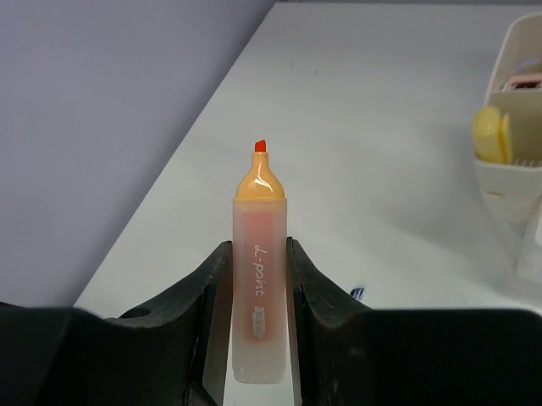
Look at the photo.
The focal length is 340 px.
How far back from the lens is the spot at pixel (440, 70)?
16.0 inches
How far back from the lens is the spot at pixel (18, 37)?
15.7 inches
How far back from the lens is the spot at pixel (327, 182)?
16.4 inches
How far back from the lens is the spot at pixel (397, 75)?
17.1 inches
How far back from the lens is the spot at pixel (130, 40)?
19.3 inches
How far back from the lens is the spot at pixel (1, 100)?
16.1 inches
